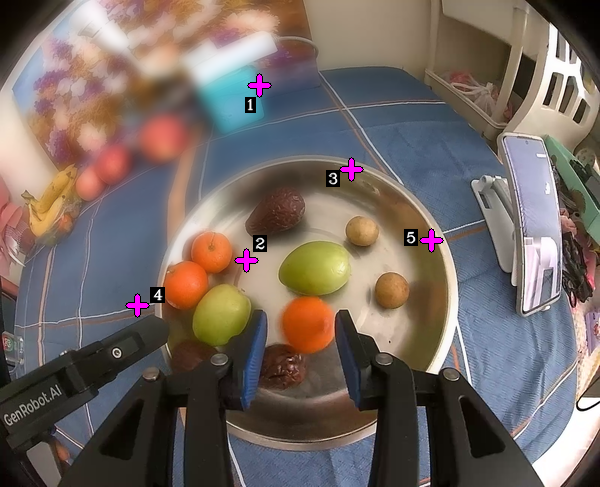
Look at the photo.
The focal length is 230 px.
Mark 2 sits 19.8 cm from the camera.
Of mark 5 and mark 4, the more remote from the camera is mark 4.
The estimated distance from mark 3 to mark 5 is 8.9 cm.
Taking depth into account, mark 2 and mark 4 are 13.5 cm apart.
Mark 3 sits 18.4 cm from the camera.
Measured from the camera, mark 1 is 28.9 cm away.
